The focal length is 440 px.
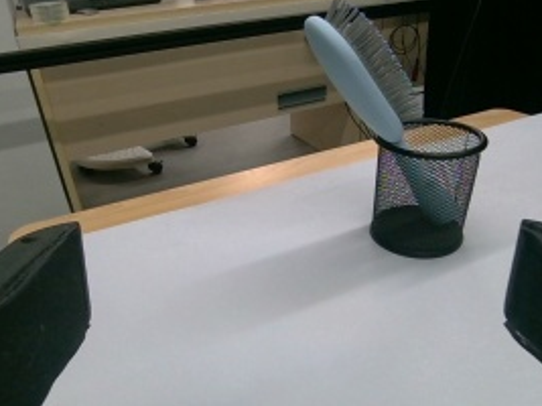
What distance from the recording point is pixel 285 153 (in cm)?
214.7

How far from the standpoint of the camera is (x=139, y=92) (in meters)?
1.418

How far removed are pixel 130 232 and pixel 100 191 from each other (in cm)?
155.2

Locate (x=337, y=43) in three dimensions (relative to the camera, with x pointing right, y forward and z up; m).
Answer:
(0.044, 0.297, 0.106)

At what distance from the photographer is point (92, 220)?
1.686ft

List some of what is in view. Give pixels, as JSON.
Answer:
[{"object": "black mesh cup", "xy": [429, 189]}]

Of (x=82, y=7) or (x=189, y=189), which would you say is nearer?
(x=189, y=189)

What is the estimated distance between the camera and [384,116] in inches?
12.85

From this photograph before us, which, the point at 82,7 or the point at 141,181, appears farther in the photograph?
the point at 141,181

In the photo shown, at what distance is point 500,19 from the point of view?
1.448 m

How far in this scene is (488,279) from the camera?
0.361 m

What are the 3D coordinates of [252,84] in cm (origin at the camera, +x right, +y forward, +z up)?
(-6.8, 158.7, 42.6)

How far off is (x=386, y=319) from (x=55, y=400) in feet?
0.760

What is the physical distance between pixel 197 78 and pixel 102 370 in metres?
1.317

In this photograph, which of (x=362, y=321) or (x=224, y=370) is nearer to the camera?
(x=224, y=370)

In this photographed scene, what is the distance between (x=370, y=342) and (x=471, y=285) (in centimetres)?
10.6

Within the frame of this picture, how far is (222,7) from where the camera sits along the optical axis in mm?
1410

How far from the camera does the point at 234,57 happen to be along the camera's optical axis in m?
1.510
